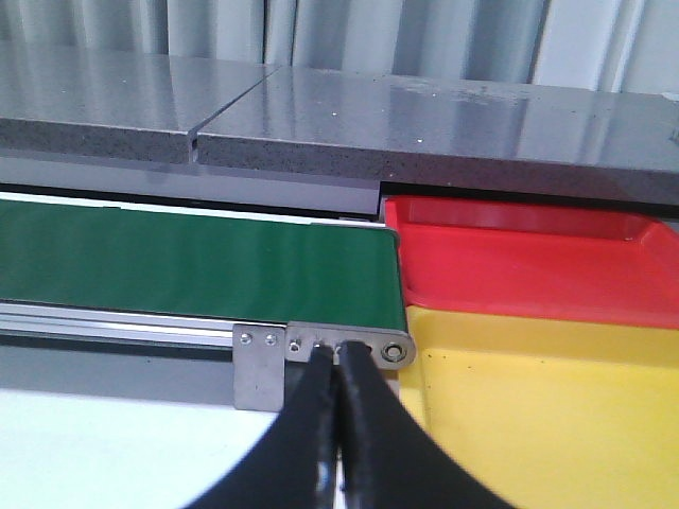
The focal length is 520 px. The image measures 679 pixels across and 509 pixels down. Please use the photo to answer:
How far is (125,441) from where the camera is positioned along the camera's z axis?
321 mm

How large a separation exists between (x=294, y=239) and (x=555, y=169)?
32.9 centimetres

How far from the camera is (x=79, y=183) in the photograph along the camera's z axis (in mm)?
657

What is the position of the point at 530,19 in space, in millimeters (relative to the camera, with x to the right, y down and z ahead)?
(413, -472, 1117)

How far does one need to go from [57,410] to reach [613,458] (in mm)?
354

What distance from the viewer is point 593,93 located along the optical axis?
1071 mm

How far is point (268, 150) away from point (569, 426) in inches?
16.34

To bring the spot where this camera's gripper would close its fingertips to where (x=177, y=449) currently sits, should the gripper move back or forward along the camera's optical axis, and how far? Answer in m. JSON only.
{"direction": "forward", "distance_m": 0.202}

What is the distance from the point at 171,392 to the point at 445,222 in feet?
1.272

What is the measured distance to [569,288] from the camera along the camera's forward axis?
516 millimetres

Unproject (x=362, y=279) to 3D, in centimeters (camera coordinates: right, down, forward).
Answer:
(1.9, 2.7, 38.1)

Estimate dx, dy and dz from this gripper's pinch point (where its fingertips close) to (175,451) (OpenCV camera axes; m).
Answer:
(-0.100, 0.094, 0.200)

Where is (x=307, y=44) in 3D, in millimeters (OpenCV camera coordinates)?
(-64, -439, 1161)

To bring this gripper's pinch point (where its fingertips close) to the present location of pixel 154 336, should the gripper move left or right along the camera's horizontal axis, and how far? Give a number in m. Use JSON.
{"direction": "left", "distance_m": 0.117}

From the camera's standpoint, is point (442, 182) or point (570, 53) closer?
point (442, 182)

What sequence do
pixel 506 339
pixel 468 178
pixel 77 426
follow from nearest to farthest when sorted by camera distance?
pixel 77 426 < pixel 506 339 < pixel 468 178

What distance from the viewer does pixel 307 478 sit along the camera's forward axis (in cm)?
6.6

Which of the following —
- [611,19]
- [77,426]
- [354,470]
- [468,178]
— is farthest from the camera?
[611,19]

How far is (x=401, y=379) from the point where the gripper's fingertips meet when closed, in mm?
230

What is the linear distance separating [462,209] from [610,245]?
0.576ft

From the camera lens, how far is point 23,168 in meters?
0.651

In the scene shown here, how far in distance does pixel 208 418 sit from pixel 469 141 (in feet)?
1.512

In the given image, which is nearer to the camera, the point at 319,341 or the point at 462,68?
the point at 319,341

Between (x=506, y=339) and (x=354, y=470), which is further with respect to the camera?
(x=506, y=339)

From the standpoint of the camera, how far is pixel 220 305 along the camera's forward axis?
337mm

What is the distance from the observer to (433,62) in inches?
46.82

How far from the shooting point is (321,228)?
17.92 inches
